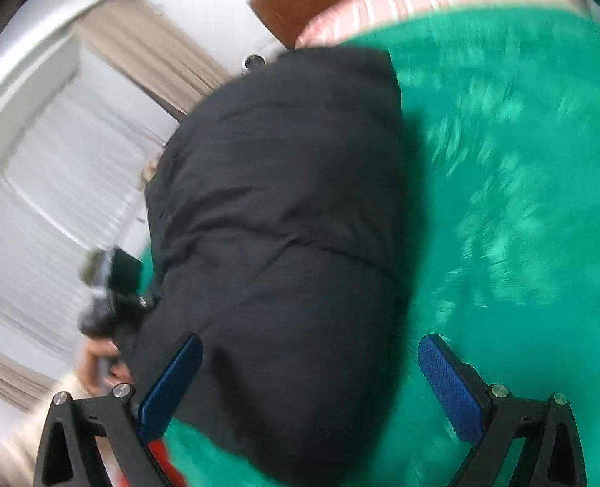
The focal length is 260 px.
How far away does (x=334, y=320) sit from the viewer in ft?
0.34

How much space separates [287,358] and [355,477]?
0.09 m

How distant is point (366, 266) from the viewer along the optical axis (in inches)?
4.61

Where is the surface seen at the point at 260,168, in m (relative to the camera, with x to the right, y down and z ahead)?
(-0.021, -0.040, 0.133)

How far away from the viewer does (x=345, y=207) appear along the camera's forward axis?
12.3 cm

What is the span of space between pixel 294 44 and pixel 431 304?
6.484 feet

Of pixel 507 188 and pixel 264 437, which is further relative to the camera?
pixel 507 188

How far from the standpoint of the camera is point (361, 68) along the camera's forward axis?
155 mm

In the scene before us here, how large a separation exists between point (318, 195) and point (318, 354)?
7.2 centimetres

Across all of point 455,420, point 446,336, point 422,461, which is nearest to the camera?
point 455,420

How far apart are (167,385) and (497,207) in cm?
19.8

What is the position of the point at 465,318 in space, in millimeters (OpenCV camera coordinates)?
(89, 39, 115)

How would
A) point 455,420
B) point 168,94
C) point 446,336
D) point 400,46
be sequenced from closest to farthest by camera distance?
1. point 455,420
2. point 446,336
3. point 400,46
4. point 168,94

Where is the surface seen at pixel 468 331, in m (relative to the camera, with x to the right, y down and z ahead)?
(0.089, 0.045, 0.110)

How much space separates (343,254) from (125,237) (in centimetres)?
244.7

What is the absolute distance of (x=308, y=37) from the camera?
1.24 meters

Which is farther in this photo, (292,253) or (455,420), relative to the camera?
(292,253)

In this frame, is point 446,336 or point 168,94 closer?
point 446,336

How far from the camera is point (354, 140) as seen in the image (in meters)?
0.13

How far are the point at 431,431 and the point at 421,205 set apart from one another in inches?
5.86

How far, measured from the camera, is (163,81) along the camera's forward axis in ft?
5.00

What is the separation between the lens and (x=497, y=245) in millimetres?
121

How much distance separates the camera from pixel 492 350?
96mm
